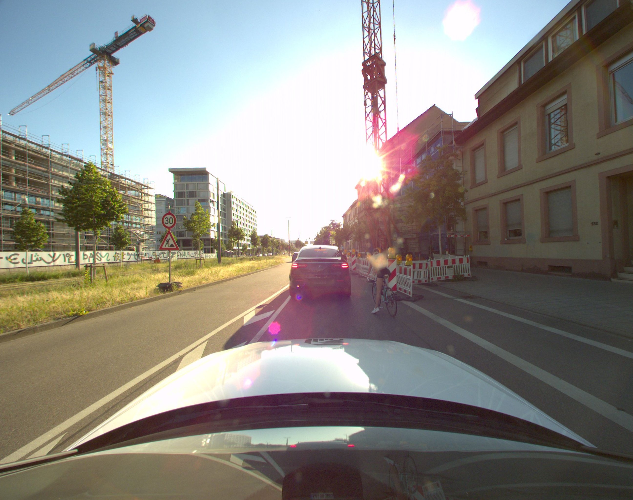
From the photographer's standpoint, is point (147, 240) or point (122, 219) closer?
point (122, 219)

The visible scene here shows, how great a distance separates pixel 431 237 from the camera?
673 inches

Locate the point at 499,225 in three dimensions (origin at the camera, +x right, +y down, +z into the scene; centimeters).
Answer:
(972, -125, 1292)

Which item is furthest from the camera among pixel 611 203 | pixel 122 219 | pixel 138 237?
pixel 138 237

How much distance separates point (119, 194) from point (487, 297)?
51.8 ft

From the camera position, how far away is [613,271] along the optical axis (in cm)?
817

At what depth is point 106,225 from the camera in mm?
11090

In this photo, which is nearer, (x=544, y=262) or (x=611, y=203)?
(x=611, y=203)

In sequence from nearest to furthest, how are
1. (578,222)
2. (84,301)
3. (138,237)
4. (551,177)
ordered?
1. (84,301)
2. (578,222)
3. (551,177)
4. (138,237)

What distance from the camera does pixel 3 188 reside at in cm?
3410

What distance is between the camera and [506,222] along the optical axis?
1257 cm

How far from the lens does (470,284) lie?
31.2ft

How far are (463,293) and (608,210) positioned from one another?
574cm

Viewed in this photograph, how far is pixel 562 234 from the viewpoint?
9.86 m

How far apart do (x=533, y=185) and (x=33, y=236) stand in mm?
36791

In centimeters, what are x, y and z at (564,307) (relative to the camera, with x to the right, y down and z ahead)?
(591, 140, 574)

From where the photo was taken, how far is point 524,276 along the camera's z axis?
10326 millimetres

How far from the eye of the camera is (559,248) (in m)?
9.76

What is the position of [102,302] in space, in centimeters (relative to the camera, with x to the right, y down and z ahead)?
(-606, 147, 658)

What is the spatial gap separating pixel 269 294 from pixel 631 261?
12469 mm

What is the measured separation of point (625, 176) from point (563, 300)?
5.71m

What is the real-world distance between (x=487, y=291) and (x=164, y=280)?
13414mm

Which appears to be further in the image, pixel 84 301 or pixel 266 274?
pixel 266 274
